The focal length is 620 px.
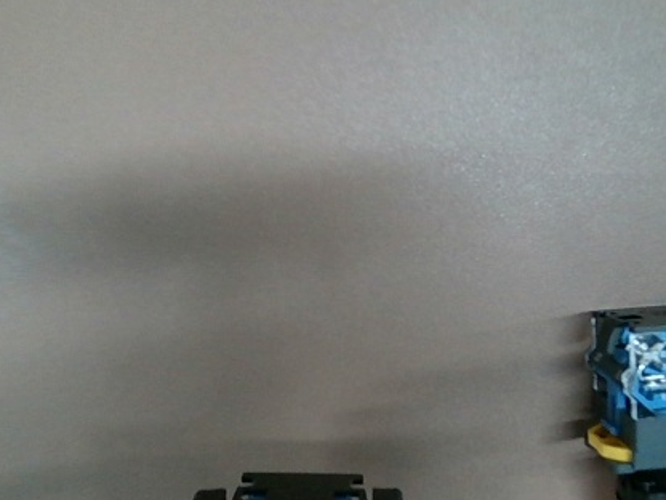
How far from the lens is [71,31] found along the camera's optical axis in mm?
180

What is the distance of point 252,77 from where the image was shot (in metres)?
0.180

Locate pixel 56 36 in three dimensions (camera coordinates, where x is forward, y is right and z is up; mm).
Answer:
(181, -79, 61)

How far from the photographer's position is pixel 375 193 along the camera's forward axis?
7.15 inches

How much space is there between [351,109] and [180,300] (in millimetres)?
76

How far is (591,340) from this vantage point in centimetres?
18.2

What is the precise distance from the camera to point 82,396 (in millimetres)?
191

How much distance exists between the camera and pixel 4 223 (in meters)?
0.187

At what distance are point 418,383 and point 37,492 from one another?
0.421 feet

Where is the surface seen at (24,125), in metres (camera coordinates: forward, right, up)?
(0.183, -0.090, 0.036)

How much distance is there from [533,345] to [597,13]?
0.095m

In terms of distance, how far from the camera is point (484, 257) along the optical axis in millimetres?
182

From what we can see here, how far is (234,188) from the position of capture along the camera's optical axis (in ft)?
0.601

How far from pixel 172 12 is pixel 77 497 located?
0.152 metres

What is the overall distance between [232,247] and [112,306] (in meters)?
0.042

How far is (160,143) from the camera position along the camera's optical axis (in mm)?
183

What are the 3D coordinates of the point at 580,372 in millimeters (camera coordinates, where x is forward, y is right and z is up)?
(185, 75, -37)
